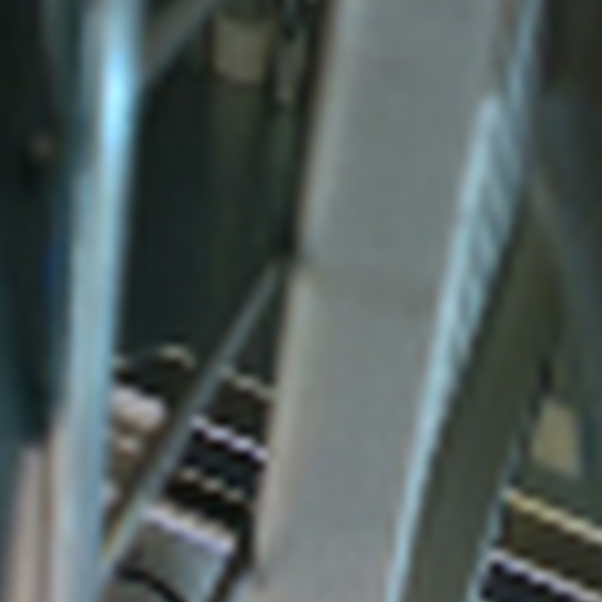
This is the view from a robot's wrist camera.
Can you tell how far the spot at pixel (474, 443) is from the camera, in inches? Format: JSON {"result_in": 9.4}
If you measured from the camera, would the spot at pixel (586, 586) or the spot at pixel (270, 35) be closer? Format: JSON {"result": "spot at pixel (586, 586)"}
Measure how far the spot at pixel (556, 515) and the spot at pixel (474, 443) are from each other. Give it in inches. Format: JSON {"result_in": 1.0}
